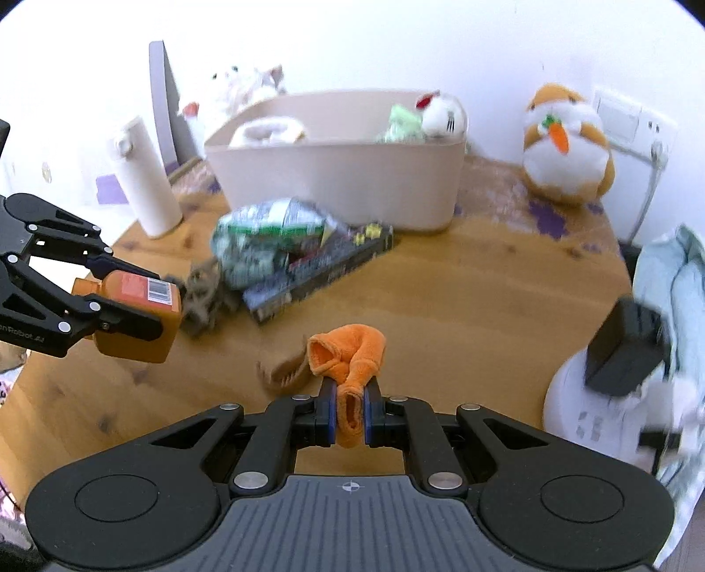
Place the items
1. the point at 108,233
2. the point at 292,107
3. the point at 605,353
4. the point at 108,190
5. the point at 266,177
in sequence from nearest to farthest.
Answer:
the point at 605,353 < the point at 266,177 < the point at 292,107 < the point at 108,190 < the point at 108,233

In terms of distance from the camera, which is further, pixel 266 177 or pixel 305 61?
pixel 305 61

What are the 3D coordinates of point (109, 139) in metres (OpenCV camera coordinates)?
(-0.290, -0.199, 0.265)

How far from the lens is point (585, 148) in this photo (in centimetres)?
28.9

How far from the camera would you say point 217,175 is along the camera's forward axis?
1.037 feet

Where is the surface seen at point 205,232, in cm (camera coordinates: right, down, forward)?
(-19.4, -9.7, 38.1)

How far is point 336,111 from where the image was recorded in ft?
1.321

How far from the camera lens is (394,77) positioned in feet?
1.312

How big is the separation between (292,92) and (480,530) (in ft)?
1.951

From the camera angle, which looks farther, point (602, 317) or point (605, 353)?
point (602, 317)

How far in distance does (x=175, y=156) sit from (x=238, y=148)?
429mm

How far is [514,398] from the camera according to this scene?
222 mm

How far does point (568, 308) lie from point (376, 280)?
0.622ft

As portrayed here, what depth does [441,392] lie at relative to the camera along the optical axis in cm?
23.2

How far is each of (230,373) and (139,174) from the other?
0.281 m

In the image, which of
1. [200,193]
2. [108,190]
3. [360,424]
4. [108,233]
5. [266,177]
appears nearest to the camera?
[360,424]

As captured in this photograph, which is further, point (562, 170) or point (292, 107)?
point (292, 107)

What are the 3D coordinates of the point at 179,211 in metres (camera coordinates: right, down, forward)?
(-0.249, -0.137, 0.399)

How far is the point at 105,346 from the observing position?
163mm

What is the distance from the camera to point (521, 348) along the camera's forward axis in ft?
0.813

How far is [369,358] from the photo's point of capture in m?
0.129

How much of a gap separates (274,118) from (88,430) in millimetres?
459

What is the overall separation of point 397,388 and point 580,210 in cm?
36.8
